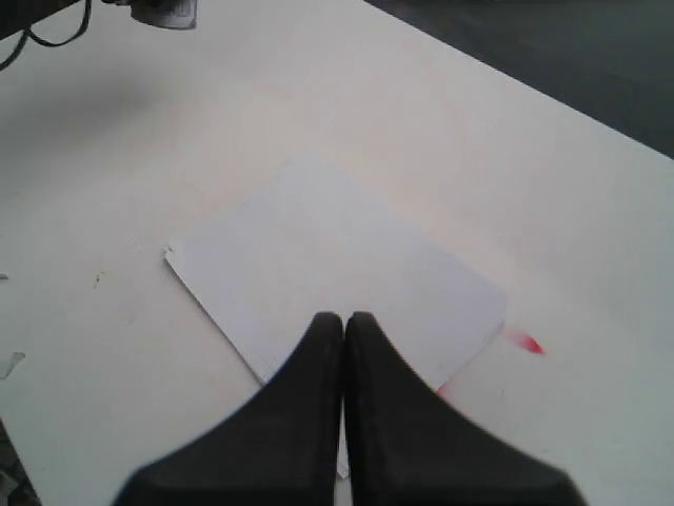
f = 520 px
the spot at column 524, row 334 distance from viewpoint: 49.7 centimetres
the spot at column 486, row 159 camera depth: 63.2 centimetres
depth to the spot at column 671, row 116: 84.5 centimetres
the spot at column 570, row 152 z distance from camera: 62.4 centimetres
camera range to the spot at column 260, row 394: 8.0 centimetres
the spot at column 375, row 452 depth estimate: 6.2 centimetres
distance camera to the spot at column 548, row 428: 44.6 centimetres
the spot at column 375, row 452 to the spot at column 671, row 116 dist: 97.2 centimetres
